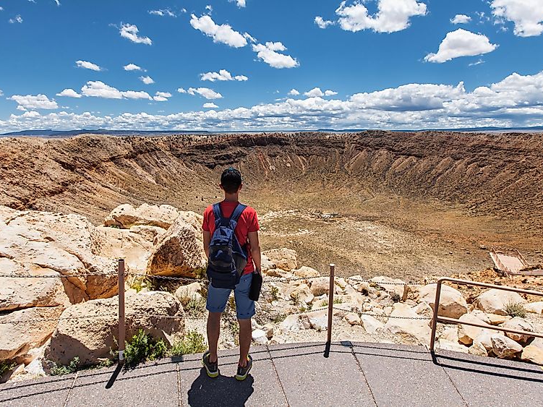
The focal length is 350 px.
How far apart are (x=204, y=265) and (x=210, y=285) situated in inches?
223

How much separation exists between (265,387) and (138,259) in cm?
838

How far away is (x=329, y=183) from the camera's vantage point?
53.3m

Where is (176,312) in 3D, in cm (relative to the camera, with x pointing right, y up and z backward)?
(-149, -172, -549)

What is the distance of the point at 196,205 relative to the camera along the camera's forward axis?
39355mm

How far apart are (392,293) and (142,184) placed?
36756 mm

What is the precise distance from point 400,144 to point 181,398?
60.3 m

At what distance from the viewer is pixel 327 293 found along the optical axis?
36.2 ft

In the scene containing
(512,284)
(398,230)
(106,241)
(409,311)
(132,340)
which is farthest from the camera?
(398,230)

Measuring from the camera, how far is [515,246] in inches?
995

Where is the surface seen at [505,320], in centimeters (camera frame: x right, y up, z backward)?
(492, -246, -715)

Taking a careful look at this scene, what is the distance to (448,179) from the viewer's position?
46059 mm

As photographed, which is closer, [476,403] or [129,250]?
[476,403]

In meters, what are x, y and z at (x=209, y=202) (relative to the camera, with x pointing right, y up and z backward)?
(-7.33, 0.09, -41.17)

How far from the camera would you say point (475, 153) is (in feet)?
157

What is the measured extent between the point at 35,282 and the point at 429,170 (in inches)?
2055

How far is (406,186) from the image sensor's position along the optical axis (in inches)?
1893

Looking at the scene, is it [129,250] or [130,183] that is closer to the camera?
[129,250]

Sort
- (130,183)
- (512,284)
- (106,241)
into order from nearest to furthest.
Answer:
(106,241) < (512,284) < (130,183)

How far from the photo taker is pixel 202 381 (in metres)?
4.04

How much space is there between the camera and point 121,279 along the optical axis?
165 inches

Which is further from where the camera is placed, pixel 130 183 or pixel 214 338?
pixel 130 183

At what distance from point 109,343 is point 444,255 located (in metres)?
24.2
